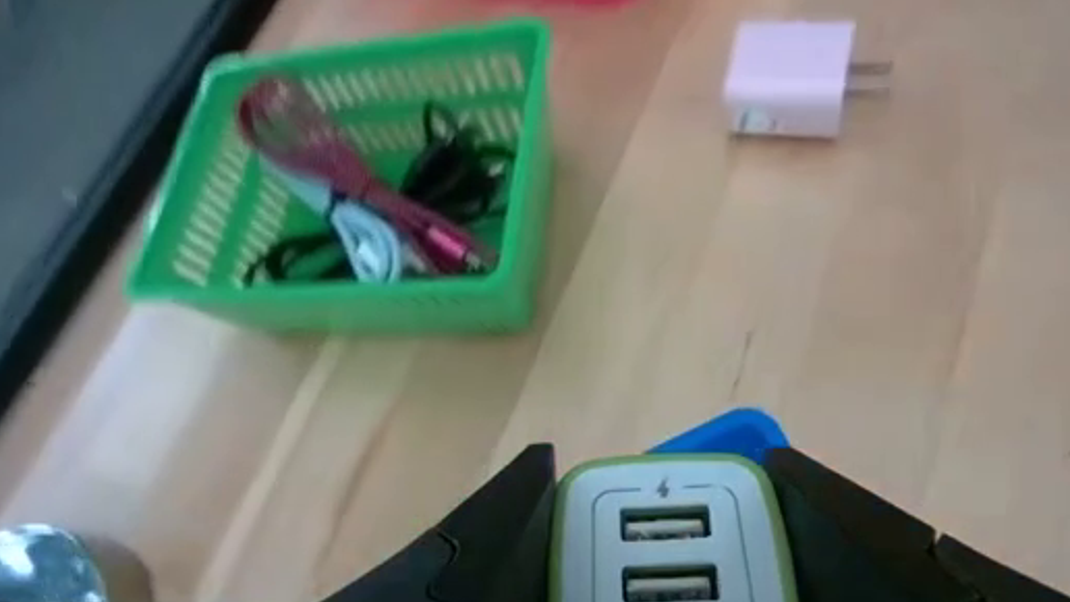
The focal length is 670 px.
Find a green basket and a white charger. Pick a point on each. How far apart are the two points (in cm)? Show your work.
Green basket: at (471, 67), depth ≈ 26.1 cm
White charger: at (793, 73), depth ≈ 24.6 cm
Offset in the image plane ≈ 12.1 cm
Depth offset = 26.1 − 24.6 = 1.5 cm
Straight-line distance = √(offset in the image plane² + depth offset²) = √(12.1² + 1.5²) = 12.2 cm
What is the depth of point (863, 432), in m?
0.21
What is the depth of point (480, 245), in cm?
25.5
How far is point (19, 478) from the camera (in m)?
0.28
